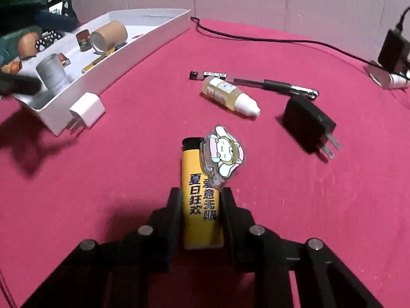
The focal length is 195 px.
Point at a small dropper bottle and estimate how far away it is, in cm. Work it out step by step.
Location: (228, 93)
Edge pixels: (225, 108), (237, 87)
Apparent span = sqrt((237 - 225)^2 + (108 - 87)^2) = 24 px
True span: about 2.1 cm
Distance from the camera = focal length * true span / apparent span = 195 * 2.1 / 24 = 17.1 cm
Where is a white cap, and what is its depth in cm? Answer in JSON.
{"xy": [51, 73], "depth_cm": 18.6}
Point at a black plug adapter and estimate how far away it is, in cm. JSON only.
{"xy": [310, 122], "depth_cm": 13.2}
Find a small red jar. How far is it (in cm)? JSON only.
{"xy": [83, 39], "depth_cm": 29.3}
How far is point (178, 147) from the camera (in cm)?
15.8
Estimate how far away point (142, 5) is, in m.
0.387
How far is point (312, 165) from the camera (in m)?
0.137
